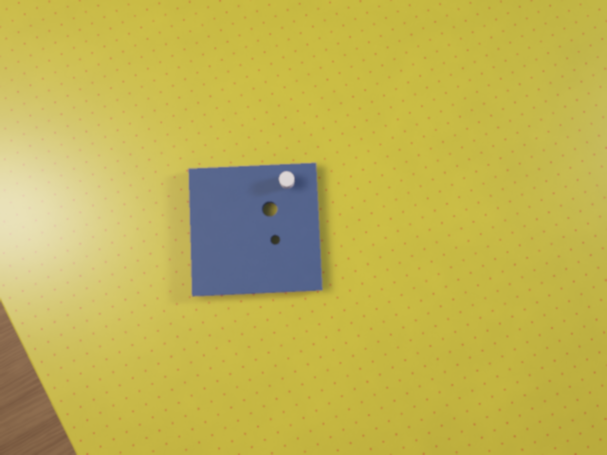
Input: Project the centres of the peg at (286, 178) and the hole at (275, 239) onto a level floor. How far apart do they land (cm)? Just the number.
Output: 4.5
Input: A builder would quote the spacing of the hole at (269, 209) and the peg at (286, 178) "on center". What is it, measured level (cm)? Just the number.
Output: 2.5
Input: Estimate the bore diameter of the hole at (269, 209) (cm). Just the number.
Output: 1.2
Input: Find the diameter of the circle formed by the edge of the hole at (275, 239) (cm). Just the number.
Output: 0.8
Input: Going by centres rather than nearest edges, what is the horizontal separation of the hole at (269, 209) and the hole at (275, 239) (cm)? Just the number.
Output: 2.4
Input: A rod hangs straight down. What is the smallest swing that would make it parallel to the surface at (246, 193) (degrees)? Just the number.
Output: 90
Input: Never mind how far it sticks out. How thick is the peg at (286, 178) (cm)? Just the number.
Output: 1.1
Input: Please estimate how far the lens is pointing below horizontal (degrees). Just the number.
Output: 85
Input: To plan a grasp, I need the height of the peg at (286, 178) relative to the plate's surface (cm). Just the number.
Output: 1.2
